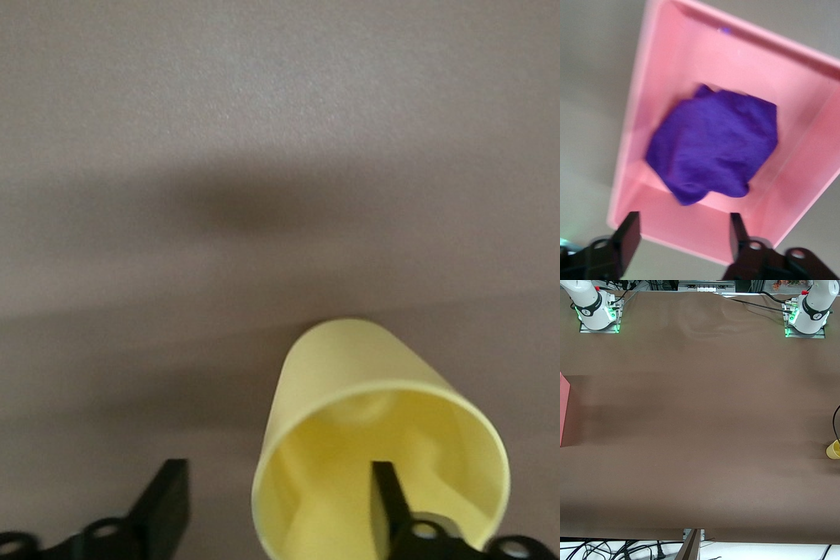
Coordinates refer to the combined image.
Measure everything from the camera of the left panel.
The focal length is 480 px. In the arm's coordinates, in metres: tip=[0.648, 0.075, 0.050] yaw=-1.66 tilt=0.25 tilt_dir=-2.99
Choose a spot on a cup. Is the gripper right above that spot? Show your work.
Cup: pixel (355, 382)
Where the gripper would land: (279, 482)
Offset right in the image ≈ 0.023 m
Offset up in the image ≈ 0.045 m
Image right, in the arm's axes = (cos(yaw), sin(yaw)) = (cos(-1.66), sin(-1.66)) = (-0.089, -0.996)
Image up, in the arm's axes = (-sin(yaw), cos(yaw)) = (0.996, -0.089)
Move = offset right * image right + offset up * image up = 0.023 * (-0.089, -0.996) + 0.045 * (0.996, -0.089) = (0.043, -0.027) m
Target = tip + move = (0.648, 0.075) + (0.043, -0.027) = (0.691, 0.048) m
Length of the move = sqrt(0.043^2 + (-0.027)^2) = 0.051 m
Lined up (within 0.02 m)? 0.051 >= 0.02, so no
